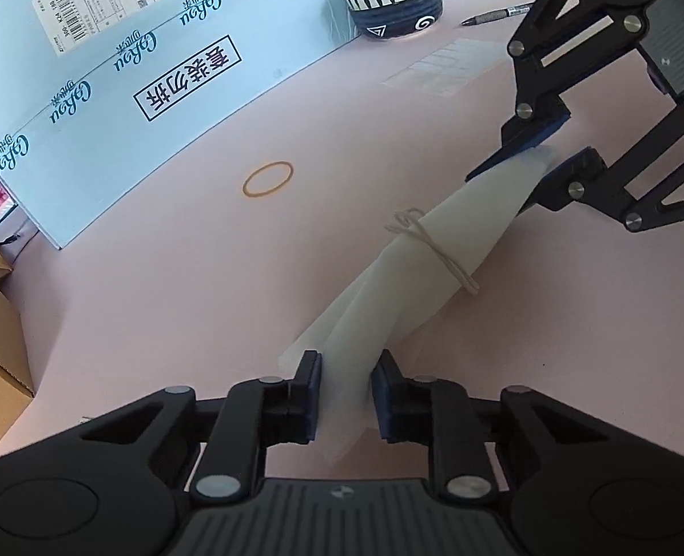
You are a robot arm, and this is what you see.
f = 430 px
the spot at (434,83) further from lens than the spot at (583,464)
A: No B: Yes
B
At what distance from the camera does the spot at (100,65) appear?
A: 139.5 cm B: 70.5 cm C: 35.6 cm
C
Nearer to camera: the spot at (162,43), or the spot at (523,157)?
A: the spot at (162,43) B: the spot at (523,157)
B
Quick one: depth of the spot at (386,329)?
A: 14.9 cm B: 8.6 cm
A
Depth reading at the spot at (246,62)?
A: 45.2 cm B: 23.1 cm C: 11.8 cm D: 6.0 cm
A
